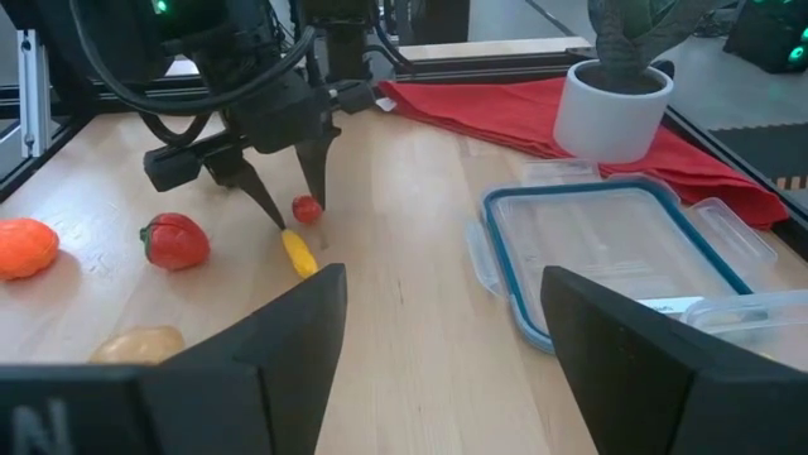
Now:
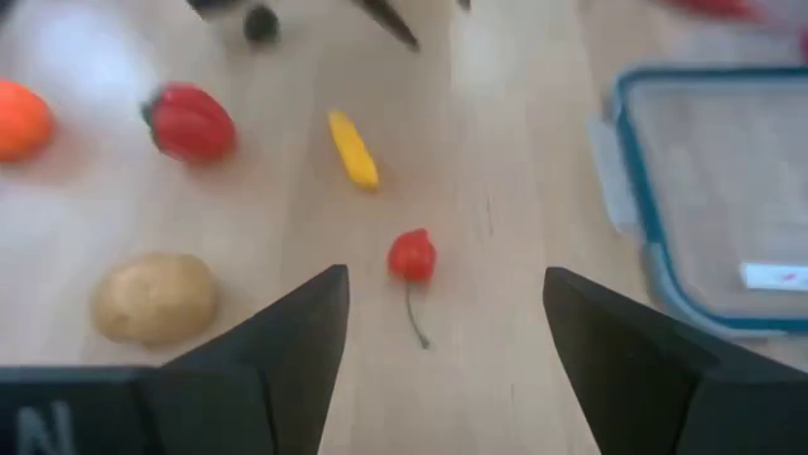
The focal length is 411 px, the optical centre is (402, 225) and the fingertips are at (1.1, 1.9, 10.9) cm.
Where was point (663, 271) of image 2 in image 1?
[519, 311]
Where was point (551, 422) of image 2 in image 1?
[449, 429]
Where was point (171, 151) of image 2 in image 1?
[160, 260]
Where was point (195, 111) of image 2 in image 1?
[183, 230]
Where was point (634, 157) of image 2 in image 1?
[497, 243]
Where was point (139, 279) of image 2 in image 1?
[127, 342]
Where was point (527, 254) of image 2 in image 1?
[428, 315]
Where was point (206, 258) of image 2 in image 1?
[181, 331]
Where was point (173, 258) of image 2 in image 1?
[156, 328]
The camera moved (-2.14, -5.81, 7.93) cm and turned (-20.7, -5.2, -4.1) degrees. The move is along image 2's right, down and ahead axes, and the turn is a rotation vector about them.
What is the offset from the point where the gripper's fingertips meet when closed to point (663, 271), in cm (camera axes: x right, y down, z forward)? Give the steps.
In image 1: (519, 311)
Lens distortion: small
Without the rotation = (519, 311) rotated by (20.7, 5.2, 4.1) degrees = (558, 171)
Parallax in x = 558 − 663 = -105 px
Pixels from centre = 558 − 402 = 156 px
Depth = (focal length × move right − pixels from centre × move ahead) / parallax = (411 × (-2.14) − 156 × 7.93) / (-105) = (-879.54 − 1237.08) / (-105) = -2116.62 / (-105) = 20.2 cm
Right of the camera ≈ 13.0 cm
Down from the camera ≈ 2.3 cm
From the fingertips = (right, down, depth) − fingertips = (13.0, 2.3, 20.2) − (1.1, 1.9, 10.9) = (11.9, 0.4, 9.3) cm
Between the fingers? no
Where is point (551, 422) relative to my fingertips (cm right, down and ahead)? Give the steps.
In image 1: (449, 429)
Lens distortion: small
Without the rotation = (449, 429) rotated by (20.7, 5.2, 4.1) degrees = (472, 271)
Parallax in y = 271 − 422 = -151 px
Pixels from centre = 271 − 225 = 46 px
Depth = (focal length × move down − pixels from centre × move ahead) / parallax = (411 × (-5.81) − 46 × 7.93) / (-151) = (-2387.91 − 364.78) / (-151) = -2752.69 / (-151) = 18.2 cm
Right of the camera = (x − centre x) × depth / focal length = (551 − 402) × 18.2 / 411 = 6.6 cm
Down from the camera = (y − centre y) × depth / focal length = (422 − 225) × 18.2 / 411 = 8.7 cm
From the fingertips = (right, down, depth) − fingertips = (6.6, 8.7, 18.2) − (1.1, 1.9, 10.9) = (5.5, 6.8, 7.3) cm
Between the fingers? no
